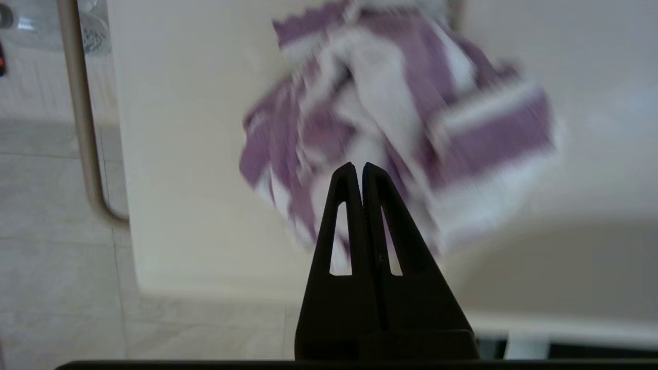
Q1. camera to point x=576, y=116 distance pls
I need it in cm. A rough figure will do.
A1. 29 centimetres

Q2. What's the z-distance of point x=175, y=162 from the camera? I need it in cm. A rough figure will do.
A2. 25 centimetres

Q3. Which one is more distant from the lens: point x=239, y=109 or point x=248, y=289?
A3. point x=248, y=289

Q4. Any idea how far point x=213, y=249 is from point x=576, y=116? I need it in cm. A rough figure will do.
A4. 33 centimetres

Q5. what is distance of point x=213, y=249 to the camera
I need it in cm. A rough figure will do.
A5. 27 centimetres

